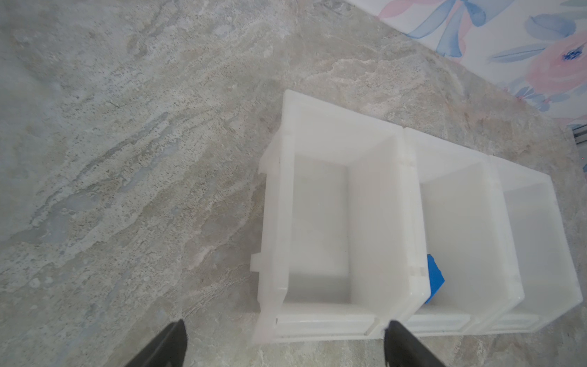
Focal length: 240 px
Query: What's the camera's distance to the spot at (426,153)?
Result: The camera is 0.254 m from the spot at (426,153).
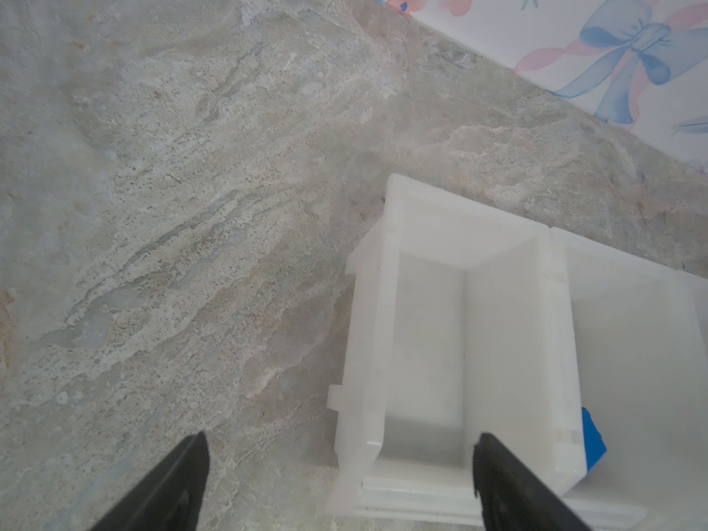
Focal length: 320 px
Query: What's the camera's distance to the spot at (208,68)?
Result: The camera is 0.270 m from the spot at (208,68).
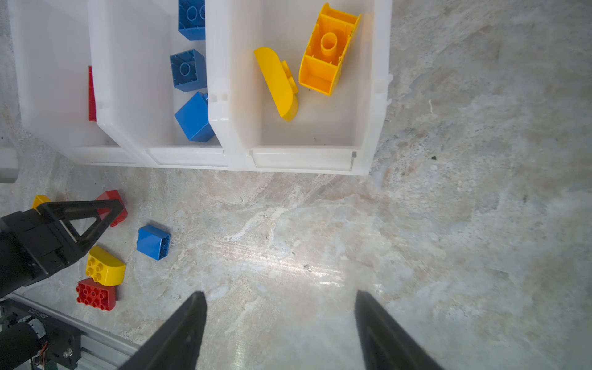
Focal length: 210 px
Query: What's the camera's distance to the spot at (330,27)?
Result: The camera is 0.171 m from the spot at (330,27).
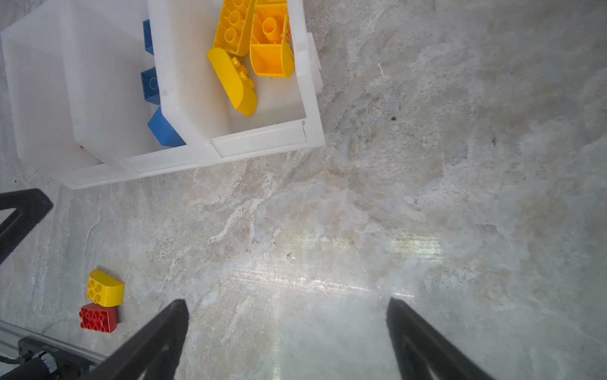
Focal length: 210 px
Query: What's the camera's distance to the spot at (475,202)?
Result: The camera is 0.181 m from the spot at (475,202).
